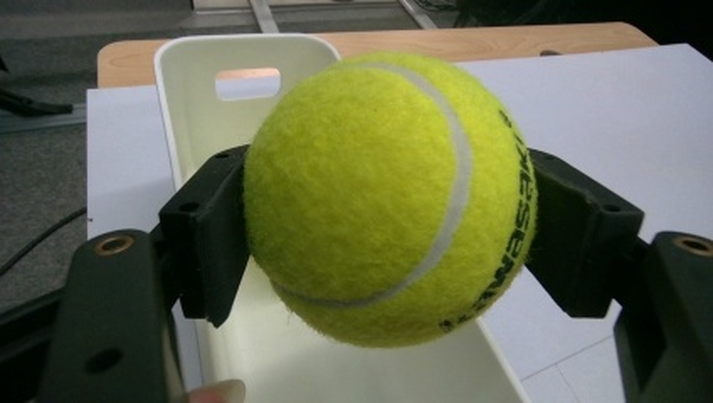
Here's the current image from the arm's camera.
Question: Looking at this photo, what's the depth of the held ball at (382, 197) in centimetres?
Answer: approx. 6.7 cm

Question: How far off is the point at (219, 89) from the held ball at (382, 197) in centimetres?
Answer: approx. 29.4 cm

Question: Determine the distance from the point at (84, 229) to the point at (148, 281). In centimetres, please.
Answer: approx. 109.0 cm

